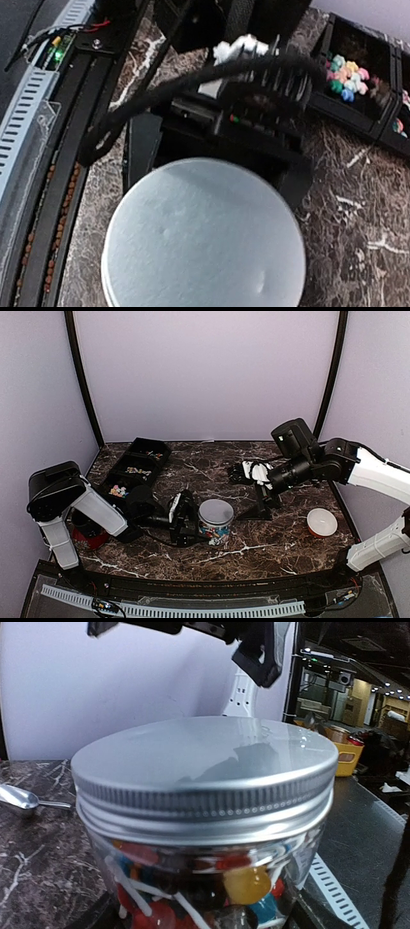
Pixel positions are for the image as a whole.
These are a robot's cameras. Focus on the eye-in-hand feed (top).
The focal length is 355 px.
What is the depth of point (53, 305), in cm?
30.8
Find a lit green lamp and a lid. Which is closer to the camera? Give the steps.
Lit green lamp: at (58, 55), depth: about 43.7 cm
Lid: at (201, 262), depth: about 14.0 cm
Depths: 14.0 < 43.7
Closer to the camera: lid
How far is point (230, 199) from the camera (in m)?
0.16
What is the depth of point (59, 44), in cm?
44.5
